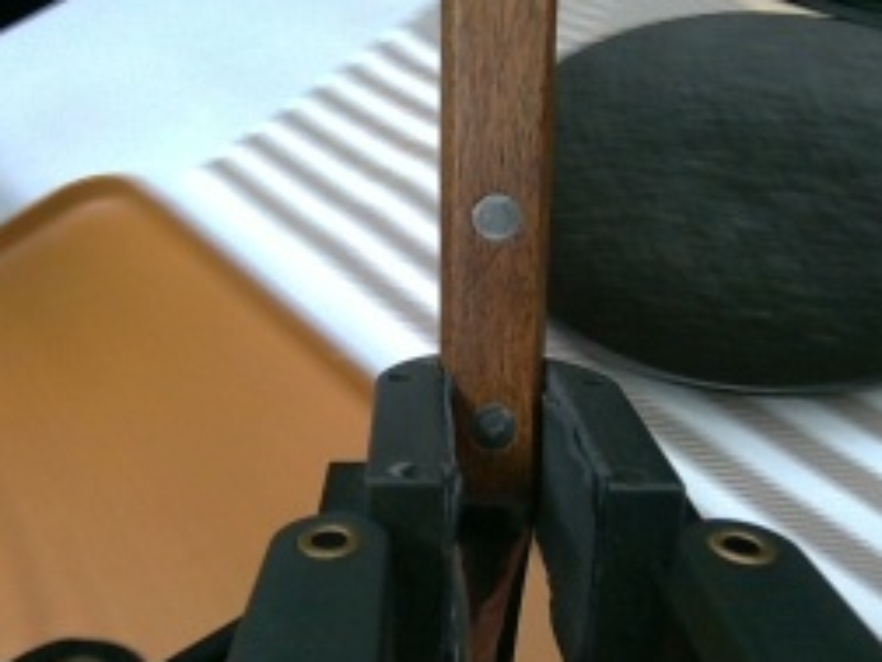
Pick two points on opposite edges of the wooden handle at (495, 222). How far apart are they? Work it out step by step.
Real size ~ 1.1 cm
Opposite edges: (442, 222), (547, 222)
Size in pixels = 547 - 442 = 105 px
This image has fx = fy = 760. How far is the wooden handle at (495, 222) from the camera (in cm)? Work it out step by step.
Depth = focal length * real size / size in pixels = 760 * 1.1 / 105 = 8.0 cm
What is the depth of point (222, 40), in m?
0.448
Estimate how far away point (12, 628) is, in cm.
24.2
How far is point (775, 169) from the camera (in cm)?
30.4
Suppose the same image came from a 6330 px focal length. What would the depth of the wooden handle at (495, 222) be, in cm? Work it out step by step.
Depth = focal length * real size / size in pixels = 6330 * 1.1 / 105 = 66.3 cm
